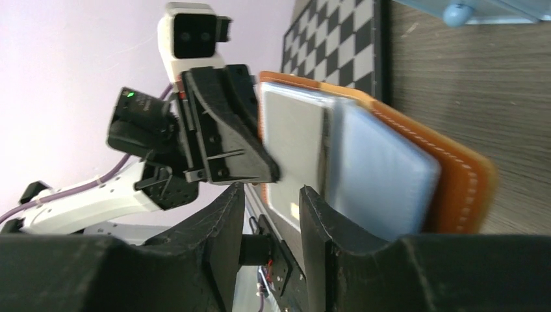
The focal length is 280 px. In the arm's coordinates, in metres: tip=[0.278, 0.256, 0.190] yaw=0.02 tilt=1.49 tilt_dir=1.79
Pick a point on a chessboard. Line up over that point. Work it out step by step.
Chessboard: at (337, 35)
Spot straight below the gripper: (489, 220)
Gap right in the picture: about -0.102 m
Gap up in the picture: about 0.299 m
Picture right, in the arm's axes = (cos(yaw), sin(yaw)) = (cos(0.02), sin(0.02)) = (1.000, 0.020)
Picture up, in the arm's axes = (-sin(yaw), cos(yaw)) = (-0.020, 1.000)
Move = gap right * picture right + gap up * picture up = -0.102 * (1.000, 0.020) + 0.299 * (-0.020, 1.000) = (-0.108, 0.297) m
Target = tip + move = (0.278, 0.256) + (-0.108, 0.297) = (0.170, 0.553) m
Length of the move = sqrt((-0.108)^2 + 0.297^2) = 0.316 m
Lined up before moving (within 0.02 m)? 0.316 >= 0.02, so no
